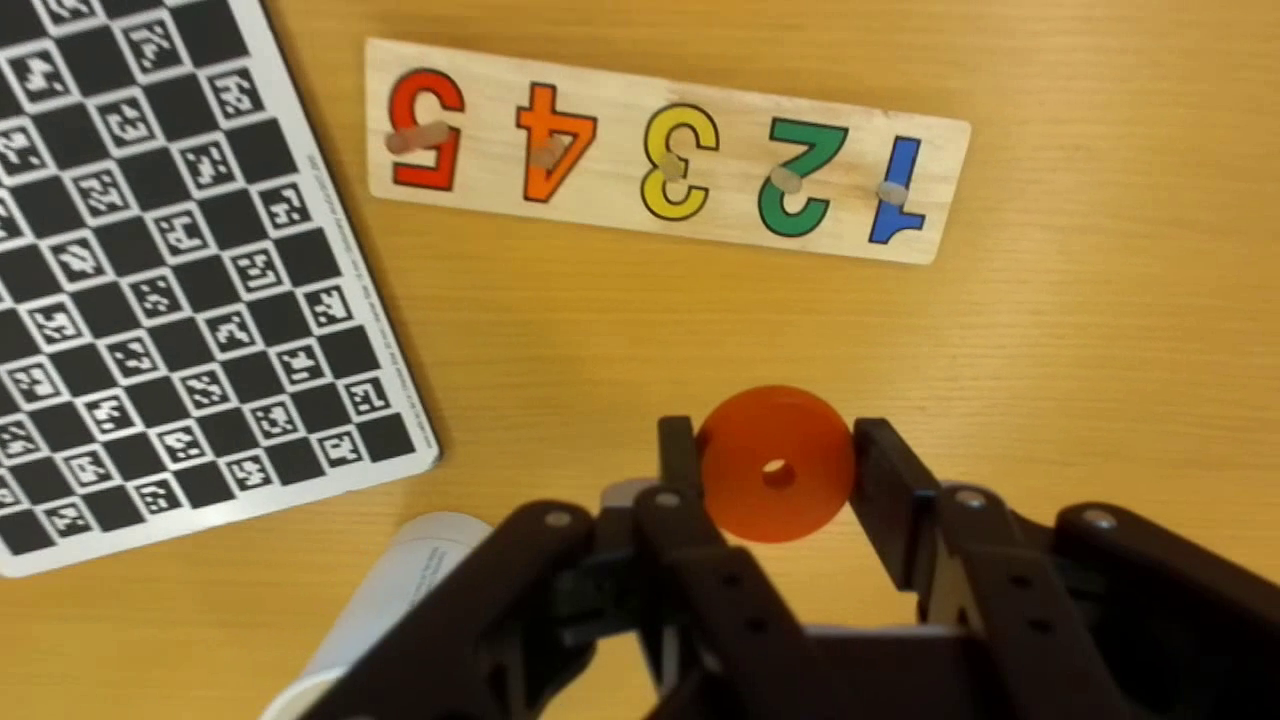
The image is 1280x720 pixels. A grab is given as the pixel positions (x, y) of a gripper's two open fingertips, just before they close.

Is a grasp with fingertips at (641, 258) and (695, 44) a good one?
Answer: Yes

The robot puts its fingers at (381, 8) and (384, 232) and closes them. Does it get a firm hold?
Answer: No

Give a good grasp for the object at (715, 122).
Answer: [[653, 255], [682, 48]]

